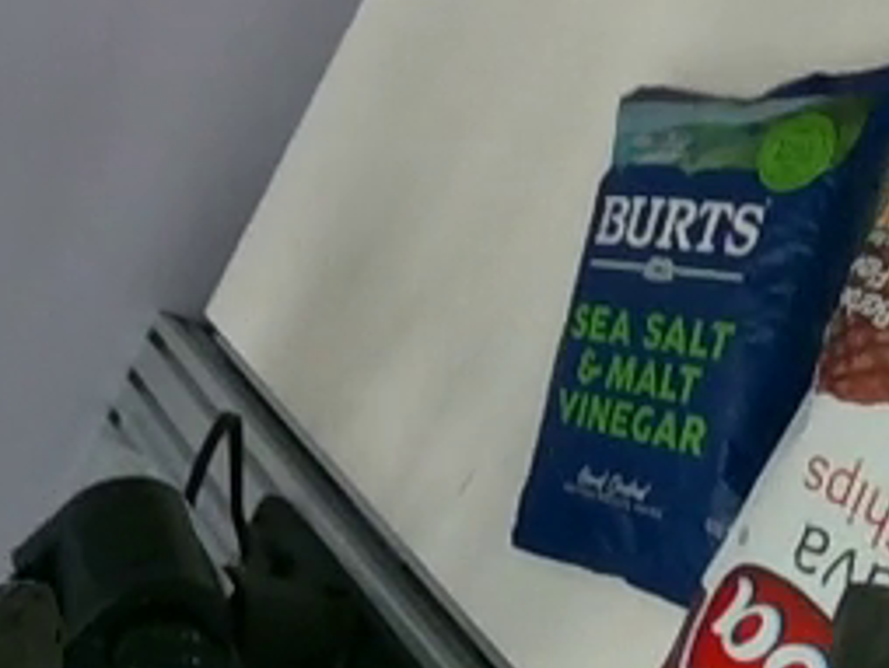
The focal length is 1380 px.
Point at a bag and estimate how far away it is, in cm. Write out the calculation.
Location: (733, 211)
Edges: (603, 570), (771, 91)
Size in pixels = sqrt((771 - 603)^2 + (570 - 91)^2) = 508 px
Physical size: about 18.5 cm
Depth = focal length * physical size / size in pixels = 1380 * 18.5 / 508 = 50.3 cm
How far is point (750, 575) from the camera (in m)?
0.389
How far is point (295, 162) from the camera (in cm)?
79.7
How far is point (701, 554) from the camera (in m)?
0.470
